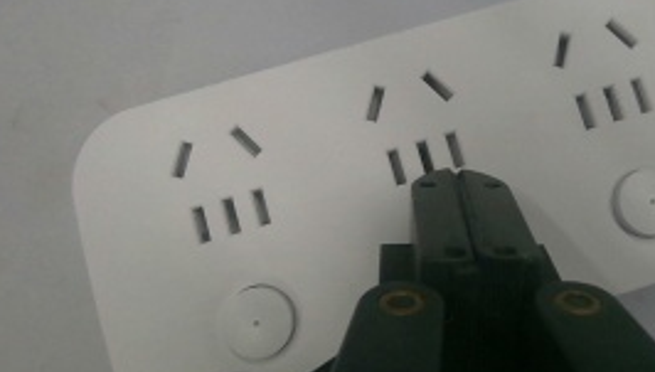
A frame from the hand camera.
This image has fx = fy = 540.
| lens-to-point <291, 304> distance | 4 inches |
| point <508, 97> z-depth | 4 inches |
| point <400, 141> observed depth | 4 inches |
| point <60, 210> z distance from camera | 6 inches |
